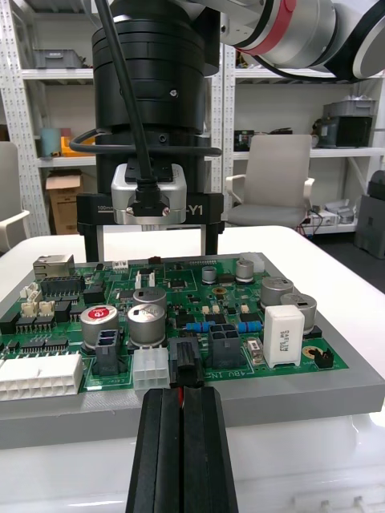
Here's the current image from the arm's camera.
**Question:** What is the longest measurement of the white relay? [millimeters] No need to be exact. Spell it out.
**Answer:** Twenty-five millimetres.

**Question:** How wide should I open the fingers to get around the white relay? [millimeters] No need to be exact. Spell it out.
**Answer:** Seventeen millimetres.

**Question:** i need the depth for the black plug
[millimeters] No need to be exact. Spell it out.
**Answer:** One hundred twenty-two millimetres.

